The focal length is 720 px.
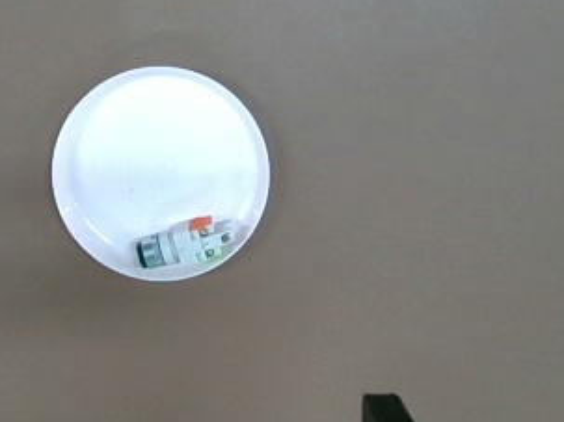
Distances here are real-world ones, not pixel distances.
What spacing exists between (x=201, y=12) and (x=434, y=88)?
20.9 cm

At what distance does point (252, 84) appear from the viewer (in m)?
0.612

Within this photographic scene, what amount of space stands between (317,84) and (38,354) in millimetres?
348

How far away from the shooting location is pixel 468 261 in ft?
2.175

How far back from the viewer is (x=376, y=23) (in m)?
0.610

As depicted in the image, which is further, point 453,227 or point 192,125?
point 453,227

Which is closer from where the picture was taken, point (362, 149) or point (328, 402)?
point (362, 149)

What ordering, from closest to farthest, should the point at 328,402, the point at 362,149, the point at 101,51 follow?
the point at 101,51 < the point at 362,149 < the point at 328,402

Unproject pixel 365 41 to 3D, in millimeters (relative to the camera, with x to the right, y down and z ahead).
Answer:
(70, -144, 613)

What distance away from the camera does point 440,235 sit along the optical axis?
65.5 cm

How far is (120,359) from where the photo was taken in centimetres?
65.5

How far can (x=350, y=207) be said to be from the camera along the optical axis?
643 millimetres

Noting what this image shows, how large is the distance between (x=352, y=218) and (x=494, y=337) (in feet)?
0.554

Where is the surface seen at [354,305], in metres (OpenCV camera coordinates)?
(0.063, 0.083, 0.663)

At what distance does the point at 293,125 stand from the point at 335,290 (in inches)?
6.02

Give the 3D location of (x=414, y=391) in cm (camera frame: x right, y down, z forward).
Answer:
(11.7, 16.1, 68.5)

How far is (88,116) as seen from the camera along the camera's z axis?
0.595 metres

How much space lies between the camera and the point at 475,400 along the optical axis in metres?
0.692

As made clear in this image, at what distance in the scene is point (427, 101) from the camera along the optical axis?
62.9 centimetres

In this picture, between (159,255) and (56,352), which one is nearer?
(159,255)

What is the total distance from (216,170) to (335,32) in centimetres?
15.5

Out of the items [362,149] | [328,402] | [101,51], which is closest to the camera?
[101,51]

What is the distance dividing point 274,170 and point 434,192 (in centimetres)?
14.1
